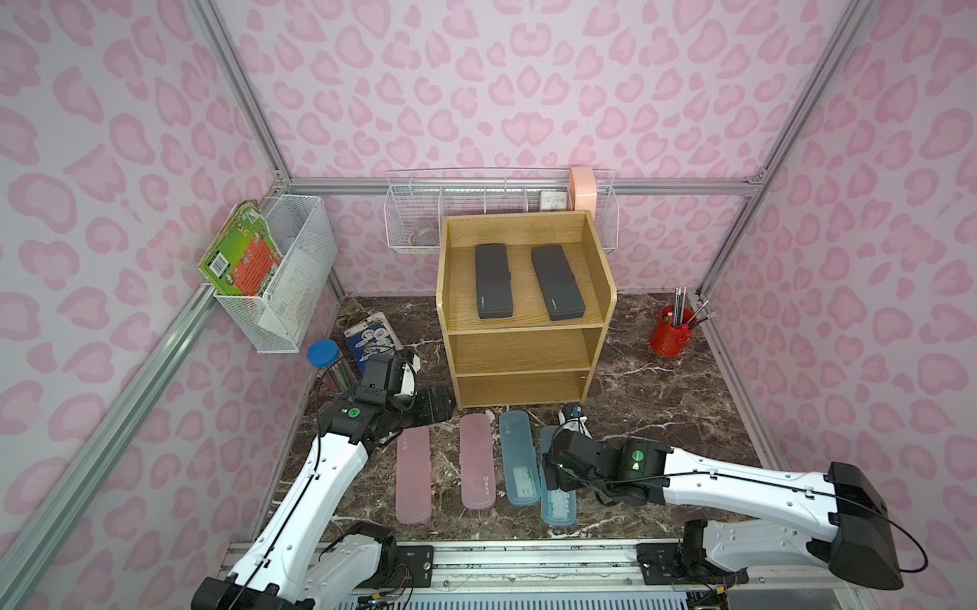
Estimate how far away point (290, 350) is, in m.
0.82
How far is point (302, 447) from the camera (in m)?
0.92
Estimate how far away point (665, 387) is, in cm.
101.2
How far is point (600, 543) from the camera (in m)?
0.78
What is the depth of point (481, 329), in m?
0.73
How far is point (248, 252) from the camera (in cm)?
75.0
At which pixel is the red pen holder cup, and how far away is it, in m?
(673, 328), 1.023 m
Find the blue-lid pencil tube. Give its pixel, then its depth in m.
(335, 374), 0.875 m
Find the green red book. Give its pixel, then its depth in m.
(242, 256), 0.734 m
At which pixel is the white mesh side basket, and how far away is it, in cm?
(277, 319), 73.6 cm
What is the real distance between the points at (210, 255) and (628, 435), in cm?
93.9
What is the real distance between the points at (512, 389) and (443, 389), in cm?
31.1
